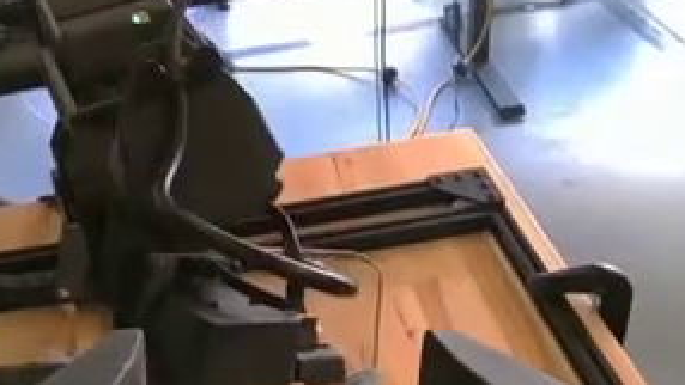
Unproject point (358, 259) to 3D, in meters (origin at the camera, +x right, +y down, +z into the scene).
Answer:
(0.012, 0.066, 0.773)

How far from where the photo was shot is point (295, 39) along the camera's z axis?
332.3 centimetres

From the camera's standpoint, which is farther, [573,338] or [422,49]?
[422,49]

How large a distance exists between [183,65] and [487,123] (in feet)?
8.048

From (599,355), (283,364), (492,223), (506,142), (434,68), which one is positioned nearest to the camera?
(283,364)

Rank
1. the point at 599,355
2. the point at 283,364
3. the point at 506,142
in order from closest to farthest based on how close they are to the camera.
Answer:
the point at 283,364 < the point at 599,355 < the point at 506,142

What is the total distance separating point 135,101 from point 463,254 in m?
0.524

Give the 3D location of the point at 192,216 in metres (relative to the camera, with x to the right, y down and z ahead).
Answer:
(-0.061, 0.010, 0.307)

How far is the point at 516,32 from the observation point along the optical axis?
3259mm

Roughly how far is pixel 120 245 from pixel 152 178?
0.231 ft

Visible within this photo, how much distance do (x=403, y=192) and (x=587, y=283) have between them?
0.721 ft

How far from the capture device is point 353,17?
3460 millimetres

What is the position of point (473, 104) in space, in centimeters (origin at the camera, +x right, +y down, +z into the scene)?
(43.8, -30.5, 281.4)

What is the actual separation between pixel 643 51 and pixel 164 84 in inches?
118.57

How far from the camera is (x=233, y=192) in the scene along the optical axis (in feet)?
1.029

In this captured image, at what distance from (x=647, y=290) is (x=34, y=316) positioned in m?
1.665

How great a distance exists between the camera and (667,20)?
128.09 inches

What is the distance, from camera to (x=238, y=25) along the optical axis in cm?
347.0

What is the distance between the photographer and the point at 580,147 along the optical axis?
8.382 ft

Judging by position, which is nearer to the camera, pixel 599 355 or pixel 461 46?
pixel 599 355

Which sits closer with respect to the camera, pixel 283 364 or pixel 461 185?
pixel 283 364

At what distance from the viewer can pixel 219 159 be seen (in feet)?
1.018

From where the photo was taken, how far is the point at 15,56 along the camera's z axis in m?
1.157
